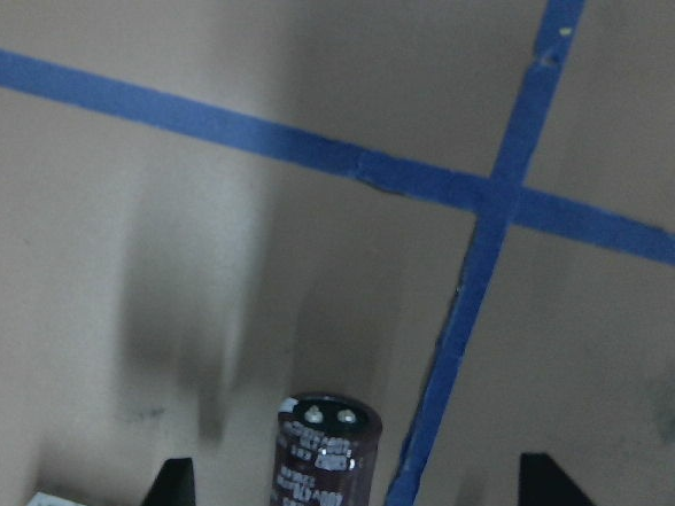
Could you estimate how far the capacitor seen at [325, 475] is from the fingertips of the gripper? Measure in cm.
2.2
